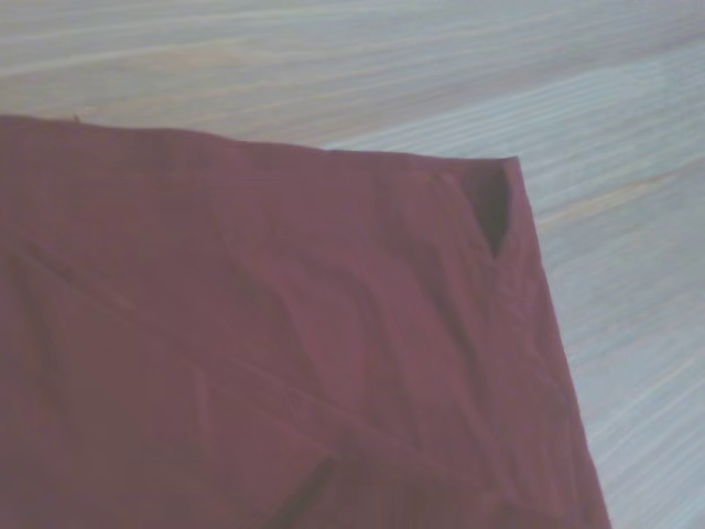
When you look at this picture and think about how far things are from the camera, which would you say is nearer, point (315, 64) or point (537, 101)?
[A] point (315, 64)
[B] point (537, 101)
-> [A]
Can you tell how far point (636, 101) is from the camera?
[A] 26.2 cm
[B] 41.7 cm
-> [A]
I want the one farther from the camera, point (296, 25) or point (597, 73).
[A] point (597, 73)
[B] point (296, 25)
-> [A]
Compute the depth of point (605, 273) in camera coordinates.
[A] 23.4 cm
[B] 15.8 cm
-> [A]
need distance point (296, 25) to point (315, 64)
Use centimetres.
-> 1.4 cm
how far away is point (516, 55) from the camera in this shot
[A] 24.2 cm
[B] 39.5 cm
-> [A]
